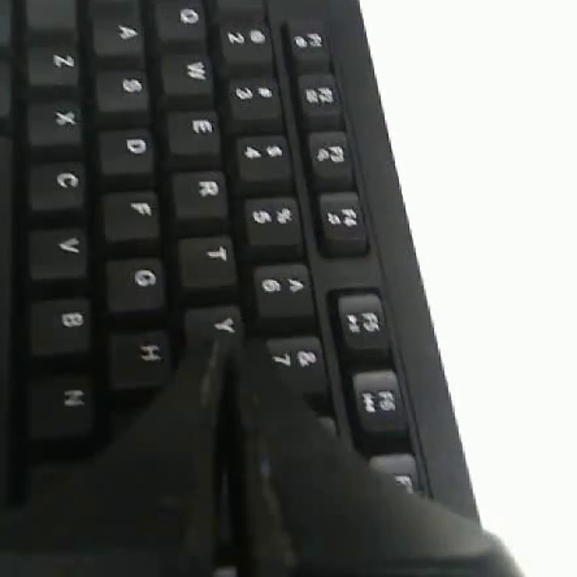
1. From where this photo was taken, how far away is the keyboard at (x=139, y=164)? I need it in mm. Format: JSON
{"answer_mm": 174}
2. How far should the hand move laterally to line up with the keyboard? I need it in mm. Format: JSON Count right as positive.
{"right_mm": -22}
